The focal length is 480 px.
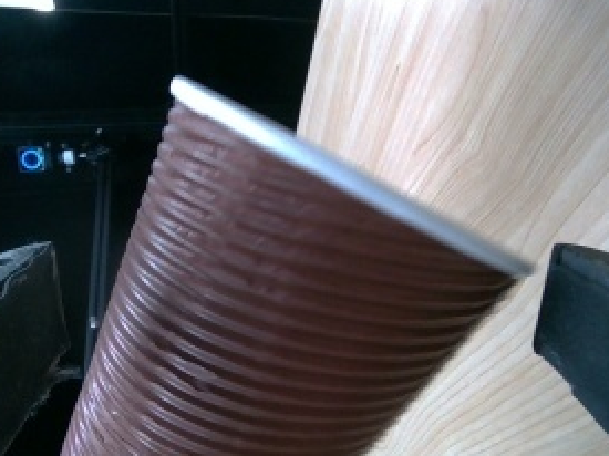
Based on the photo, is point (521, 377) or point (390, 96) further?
point (390, 96)

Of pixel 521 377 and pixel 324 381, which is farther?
pixel 521 377

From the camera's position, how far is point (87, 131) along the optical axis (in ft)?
4.445

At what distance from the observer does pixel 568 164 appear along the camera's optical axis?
194 mm

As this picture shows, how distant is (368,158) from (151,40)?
111.0cm

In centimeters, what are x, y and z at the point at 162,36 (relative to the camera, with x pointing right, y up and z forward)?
(-39.0, 52.5, 128.8)

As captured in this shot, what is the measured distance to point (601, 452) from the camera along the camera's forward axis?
18.7 cm

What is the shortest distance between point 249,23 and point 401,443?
1210 mm

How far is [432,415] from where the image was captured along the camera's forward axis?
12.55 inches

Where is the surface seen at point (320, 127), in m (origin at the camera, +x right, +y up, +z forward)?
(0.015, 0.109, 0.528)

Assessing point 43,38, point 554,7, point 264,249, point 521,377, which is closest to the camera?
point 264,249

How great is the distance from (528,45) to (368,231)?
0.565 ft

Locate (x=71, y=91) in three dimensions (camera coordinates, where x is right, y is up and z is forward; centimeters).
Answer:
(-67.6, 39.6, 133.9)

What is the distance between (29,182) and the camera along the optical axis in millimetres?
1332

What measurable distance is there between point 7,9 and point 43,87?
22.6 cm

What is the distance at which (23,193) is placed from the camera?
133.3 centimetres

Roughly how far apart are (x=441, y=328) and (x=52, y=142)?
1.476 m

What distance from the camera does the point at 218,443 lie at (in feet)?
0.287

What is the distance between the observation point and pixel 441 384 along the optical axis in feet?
1.002

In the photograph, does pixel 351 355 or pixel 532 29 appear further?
pixel 532 29

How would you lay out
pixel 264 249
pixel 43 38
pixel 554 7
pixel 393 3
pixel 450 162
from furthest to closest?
pixel 43 38 > pixel 393 3 > pixel 450 162 > pixel 554 7 > pixel 264 249

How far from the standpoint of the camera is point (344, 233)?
0.080 metres

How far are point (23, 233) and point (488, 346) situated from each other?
1428 mm
